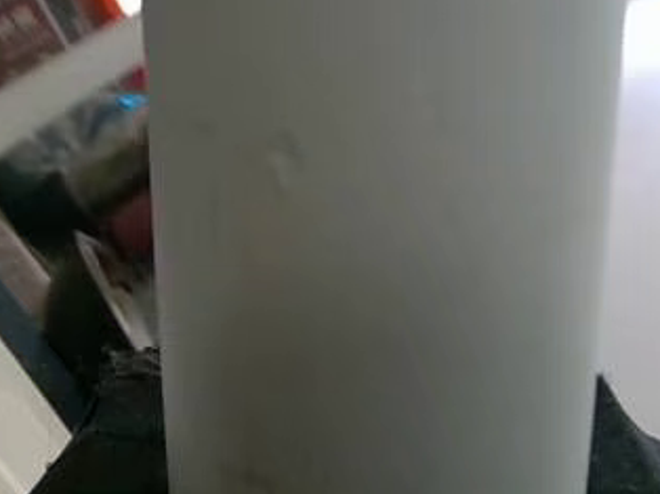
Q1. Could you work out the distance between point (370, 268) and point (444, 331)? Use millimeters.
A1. 6 millimetres.

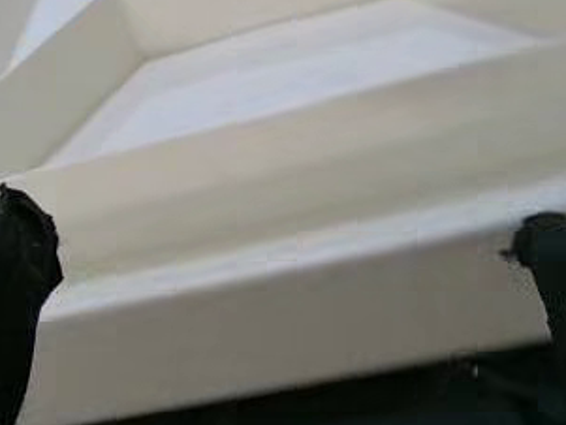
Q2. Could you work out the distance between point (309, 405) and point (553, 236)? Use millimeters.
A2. 65 millimetres.

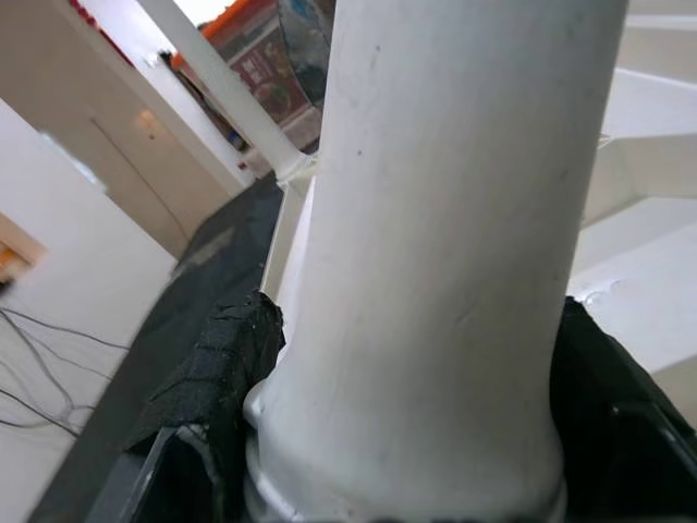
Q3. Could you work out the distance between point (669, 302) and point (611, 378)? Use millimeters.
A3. 127 millimetres.

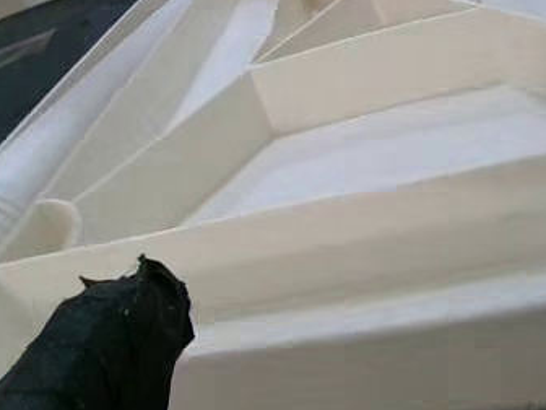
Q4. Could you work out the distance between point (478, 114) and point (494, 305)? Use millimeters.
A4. 114 millimetres.

